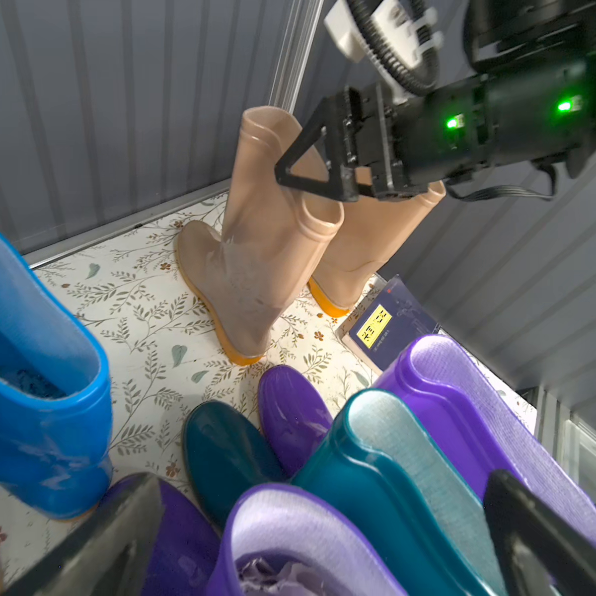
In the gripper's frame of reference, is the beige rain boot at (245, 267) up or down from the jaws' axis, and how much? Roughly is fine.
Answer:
Down 52 millimetres.
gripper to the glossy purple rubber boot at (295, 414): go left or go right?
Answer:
Left.
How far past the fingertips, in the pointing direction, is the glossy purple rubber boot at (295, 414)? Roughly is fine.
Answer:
231 millimetres.
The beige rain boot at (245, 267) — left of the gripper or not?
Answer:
Yes.
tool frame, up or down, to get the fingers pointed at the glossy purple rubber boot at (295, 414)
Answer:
Down.
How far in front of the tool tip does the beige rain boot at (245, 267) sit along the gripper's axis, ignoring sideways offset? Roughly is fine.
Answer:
280 millimetres.
